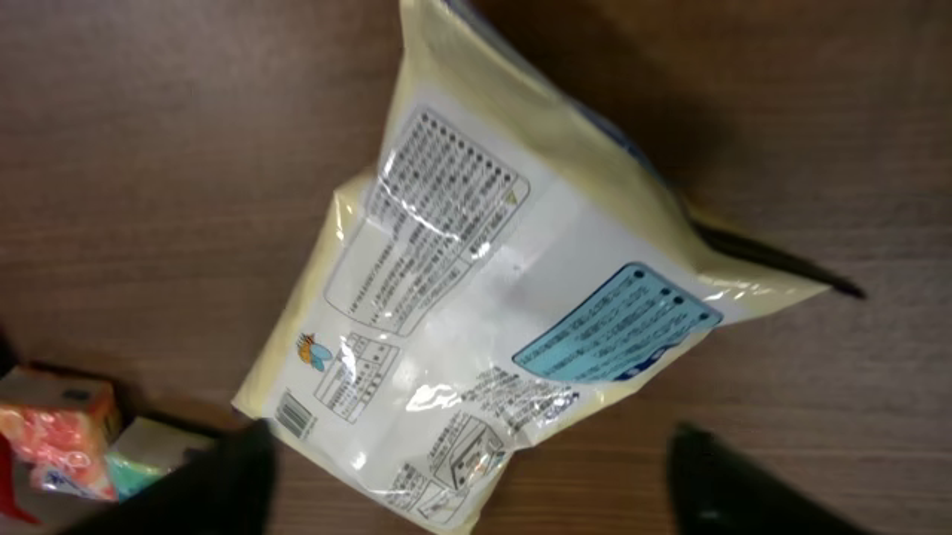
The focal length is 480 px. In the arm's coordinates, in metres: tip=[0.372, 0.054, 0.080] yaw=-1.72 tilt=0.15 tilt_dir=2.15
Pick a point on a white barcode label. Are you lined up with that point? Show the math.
White barcode label: pixel (292, 415)
Spot straight below the gripper: (492, 296)
Gap right in the image ≈ -0.076 m
Gap up in the image ≈ -0.066 m
Image right, in the arm's axes = (cos(yaw), sin(yaw)) = (cos(-1.72), sin(-1.72)) = (-0.149, -0.989)
Image up, in the arm's axes = (-sin(yaw), cos(yaw)) = (0.989, -0.149)
Move = gap right · image right + gap up · image up = -0.076 · (-0.149, -0.989) + (-0.066) · (0.989, -0.149) = (-0.054, 0.085) m
Target = tip + move = (0.372, 0.054) + (-0.054, 0.085) = (0.318, 0.139) m
Distance to move = √((-0.054)² + 0.085²) = 0.101 m
Lined up (within 0.02 m)? 0.101 ≥ 0.02, so no
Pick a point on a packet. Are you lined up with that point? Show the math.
Packet: pixel (516, 277)
Spot straight below the gripper: (492, 296)
Gap right in the image ≈ 0.007 m
Gap up in the image ≈ 0.008 m
Image right, in the arm's axes = (cos(yaw), sin(yaw)) = (cos(-1.72), sin(-1.72)) = (-0.149, -0.989)
Image up, in the arm's axes = (-sin(yaw), cos(yaw)) = (0.989, -0.149)
Move = gap right · image right + gap up · image up = 0.007 · (-0.149, -0.989) + 0.008 · (0.989, -0.149) = (0.007, -0.008) m
Target = tip + move = (0.372, 0.054) + (0.007, -0.008) = (0.379, 0.046) m
Distance to move = √(0.007² + (-0.008)²) = 0.011 m
Lined up (within 0.02 m)? 0.011 < 0.02, so yes
